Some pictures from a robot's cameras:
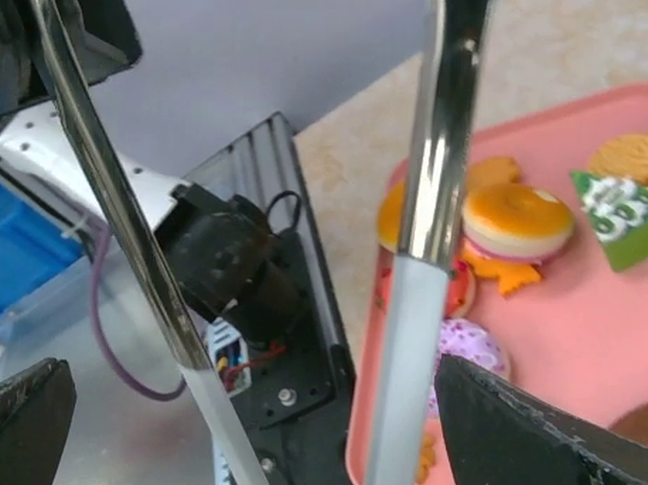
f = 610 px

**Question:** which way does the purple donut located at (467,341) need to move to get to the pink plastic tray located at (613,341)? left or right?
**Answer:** right

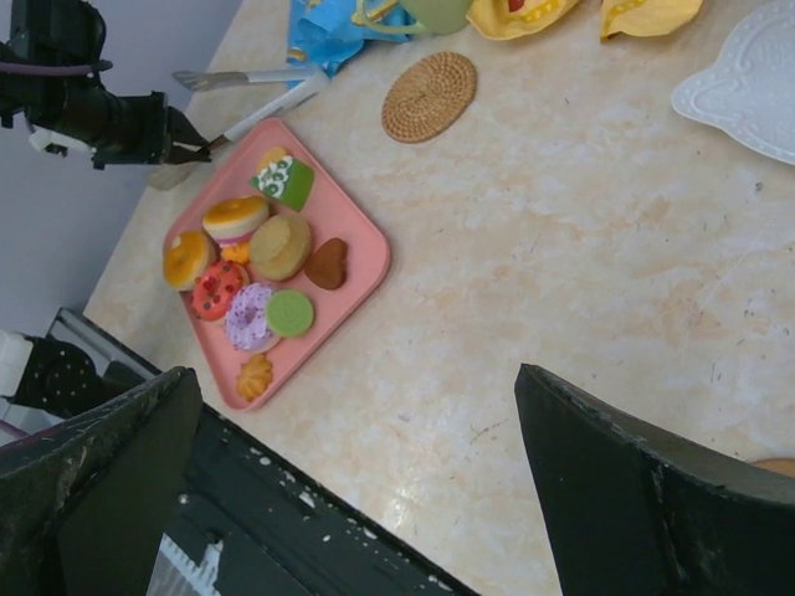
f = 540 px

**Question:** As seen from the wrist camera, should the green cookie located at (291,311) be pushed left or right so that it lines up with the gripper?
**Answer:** right

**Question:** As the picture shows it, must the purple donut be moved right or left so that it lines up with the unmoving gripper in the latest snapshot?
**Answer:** right

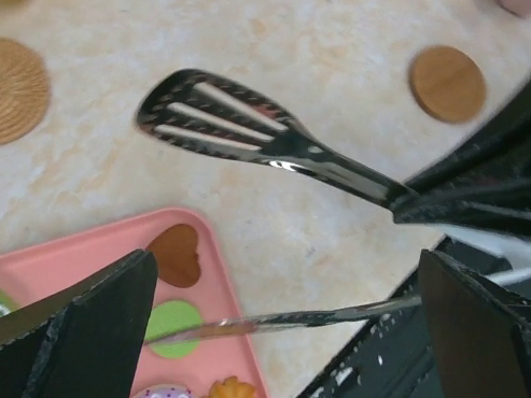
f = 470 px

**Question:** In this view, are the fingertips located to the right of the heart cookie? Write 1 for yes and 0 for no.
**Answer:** 1

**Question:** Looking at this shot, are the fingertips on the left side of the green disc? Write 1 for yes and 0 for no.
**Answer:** 0

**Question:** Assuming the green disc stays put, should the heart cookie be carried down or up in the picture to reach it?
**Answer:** down

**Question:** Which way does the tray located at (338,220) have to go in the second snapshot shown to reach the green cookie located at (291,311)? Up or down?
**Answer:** down

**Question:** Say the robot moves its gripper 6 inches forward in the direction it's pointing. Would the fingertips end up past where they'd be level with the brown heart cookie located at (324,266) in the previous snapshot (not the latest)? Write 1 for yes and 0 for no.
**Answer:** 0

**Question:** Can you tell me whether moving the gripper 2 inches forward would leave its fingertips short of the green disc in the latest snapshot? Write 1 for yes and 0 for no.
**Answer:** 1

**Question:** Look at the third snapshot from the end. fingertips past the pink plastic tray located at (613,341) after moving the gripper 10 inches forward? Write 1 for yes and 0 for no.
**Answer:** 1

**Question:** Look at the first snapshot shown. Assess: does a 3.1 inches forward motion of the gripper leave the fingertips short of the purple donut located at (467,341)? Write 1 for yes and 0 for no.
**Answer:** 1

